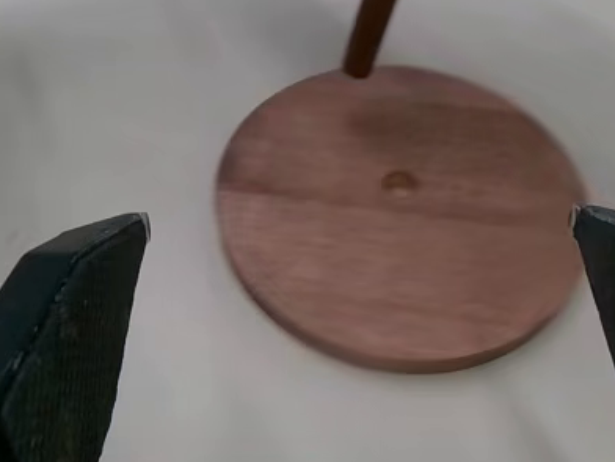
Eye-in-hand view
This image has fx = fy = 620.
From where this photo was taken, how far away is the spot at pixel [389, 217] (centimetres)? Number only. 22.8
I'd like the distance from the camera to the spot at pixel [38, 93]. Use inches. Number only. 10.9
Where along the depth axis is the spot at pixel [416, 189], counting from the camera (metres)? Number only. 0.236
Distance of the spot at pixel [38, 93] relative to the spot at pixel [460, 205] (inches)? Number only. 7.6
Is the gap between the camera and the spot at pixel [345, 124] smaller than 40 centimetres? Yes.
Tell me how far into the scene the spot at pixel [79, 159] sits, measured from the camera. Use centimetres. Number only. 25.3
